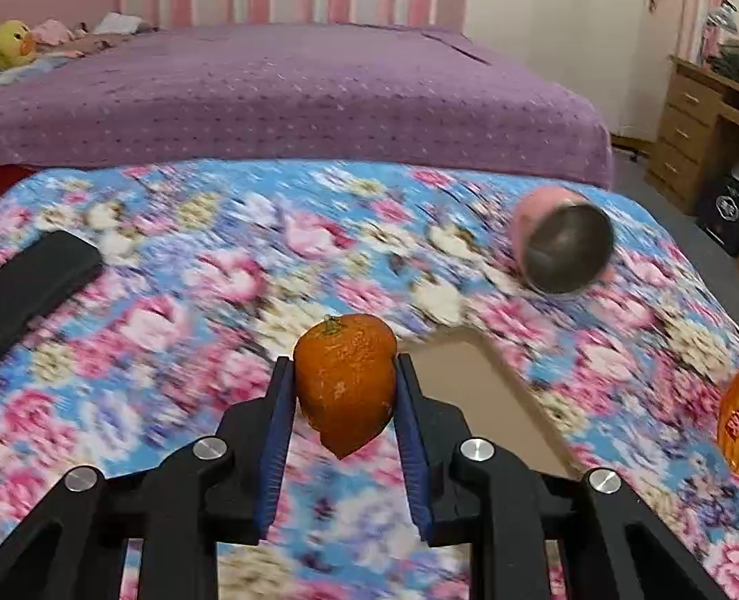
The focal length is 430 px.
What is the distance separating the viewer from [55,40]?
1.311m

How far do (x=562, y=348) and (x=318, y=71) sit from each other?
90.1 centimetres

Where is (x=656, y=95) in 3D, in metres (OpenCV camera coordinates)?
(1.935, -1.289, 2.138)

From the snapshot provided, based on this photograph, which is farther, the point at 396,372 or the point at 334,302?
the point at 334,302

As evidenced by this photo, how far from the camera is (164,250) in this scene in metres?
0.296

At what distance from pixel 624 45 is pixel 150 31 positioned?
114.21 inches

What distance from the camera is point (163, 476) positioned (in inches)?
2.63

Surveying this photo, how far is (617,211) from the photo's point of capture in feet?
1.317

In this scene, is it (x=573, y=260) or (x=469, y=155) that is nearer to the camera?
(x=573, y=260)

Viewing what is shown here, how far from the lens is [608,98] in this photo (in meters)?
2.175

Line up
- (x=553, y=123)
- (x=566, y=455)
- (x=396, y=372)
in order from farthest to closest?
(x=553, y=123) → (x=566, y=455) → (x=396, y=372)

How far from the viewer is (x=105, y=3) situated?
186.4 centimetres

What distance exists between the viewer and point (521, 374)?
24.5 centimetres

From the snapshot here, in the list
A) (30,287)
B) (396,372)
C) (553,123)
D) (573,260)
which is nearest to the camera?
(396,372)

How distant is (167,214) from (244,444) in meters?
0.306

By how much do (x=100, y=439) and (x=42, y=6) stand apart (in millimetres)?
2367

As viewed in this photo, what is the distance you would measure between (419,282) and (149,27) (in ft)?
9.318

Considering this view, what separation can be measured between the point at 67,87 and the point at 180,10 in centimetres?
187.9

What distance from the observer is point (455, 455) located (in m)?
0.079

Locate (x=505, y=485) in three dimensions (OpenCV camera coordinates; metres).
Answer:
(0.024, 0.033, 0.069)

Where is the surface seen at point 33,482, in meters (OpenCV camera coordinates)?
(-0.164, 0.097, 0.151)

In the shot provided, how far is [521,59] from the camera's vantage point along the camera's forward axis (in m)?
2.020

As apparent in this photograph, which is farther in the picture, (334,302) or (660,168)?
(660,168)
